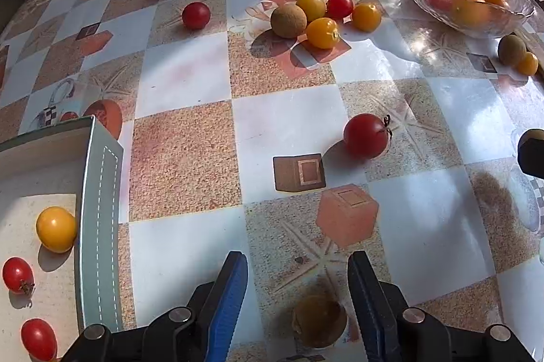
Q1. Versus the red tomato at [365, 135], is the yellow tomato at [55, 224] further right or further left in the image?
A1. left

Q2. if the fingers only open to 0.5 inches, is the red tomato at [365, 135] narrow enough for them? Reply YES or NO.
A2. NO

Q3. If the robot picked up the yellow tomato at [55, 224], which way would it have to carry it in the image to reach the red tomato at [365, 135], down or up?
A3. up

